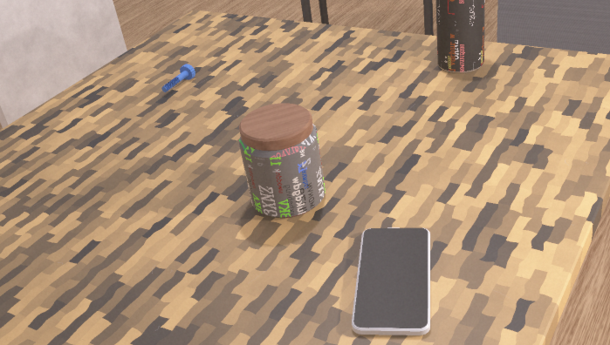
1. How far does the phone at <393, 282> lie from the point of view of this shot?
approx. 68.2 cm
2. Estimate the distance between the camera and the can at <460, 23>.
approx. 98.6 cm
3. Camera distance of the jar at <282, 159>?
approx. 75.2 cm
4. What depth would a depth sensor at the camera report for the bolt at <184, 73>?
approx. 111.6 cm
